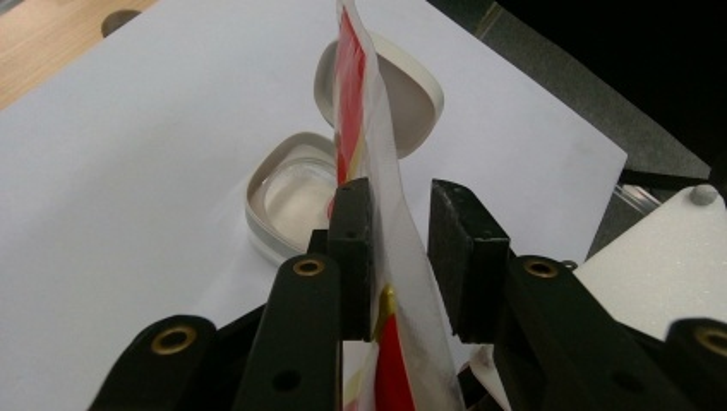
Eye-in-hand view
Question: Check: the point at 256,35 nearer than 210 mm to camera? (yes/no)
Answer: No.

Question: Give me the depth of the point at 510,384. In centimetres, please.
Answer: 7.5 cm.

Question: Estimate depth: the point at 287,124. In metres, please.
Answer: 0.354 m.

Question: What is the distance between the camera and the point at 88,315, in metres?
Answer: 0.271 m.

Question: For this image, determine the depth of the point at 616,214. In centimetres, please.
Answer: 123.9 cm.

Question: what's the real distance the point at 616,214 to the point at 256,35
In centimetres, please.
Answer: 130.5 cm.

